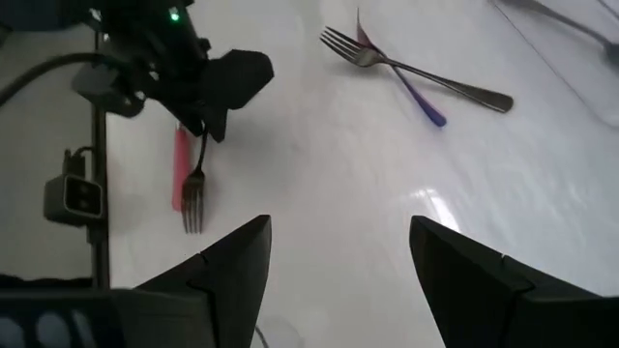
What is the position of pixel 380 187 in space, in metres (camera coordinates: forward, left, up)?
(0.310, -0.066, -0.011)

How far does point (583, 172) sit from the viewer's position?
0.905 feet

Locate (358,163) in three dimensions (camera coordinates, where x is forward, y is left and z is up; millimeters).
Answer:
(323, -46, 12)

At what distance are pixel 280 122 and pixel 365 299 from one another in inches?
8.19

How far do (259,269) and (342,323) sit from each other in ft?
0.696

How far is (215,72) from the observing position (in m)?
0.251

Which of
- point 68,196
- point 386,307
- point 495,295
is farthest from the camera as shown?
point 68,196

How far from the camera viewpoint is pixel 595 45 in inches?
12.34

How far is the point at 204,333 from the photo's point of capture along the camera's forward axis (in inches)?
2.31

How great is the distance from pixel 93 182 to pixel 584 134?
0.512 m

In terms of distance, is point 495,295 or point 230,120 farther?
point 230,120

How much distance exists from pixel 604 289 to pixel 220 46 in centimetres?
47.7

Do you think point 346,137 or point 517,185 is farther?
point 346,137

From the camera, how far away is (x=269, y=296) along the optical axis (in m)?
0.295

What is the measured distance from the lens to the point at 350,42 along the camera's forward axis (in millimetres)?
362

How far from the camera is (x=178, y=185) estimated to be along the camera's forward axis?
347mm

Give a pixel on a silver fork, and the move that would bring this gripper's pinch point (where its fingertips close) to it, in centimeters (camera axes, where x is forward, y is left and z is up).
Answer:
(416, 72), offset (23.2, -10.2, 13.2)

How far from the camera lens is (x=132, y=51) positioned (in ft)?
0.753
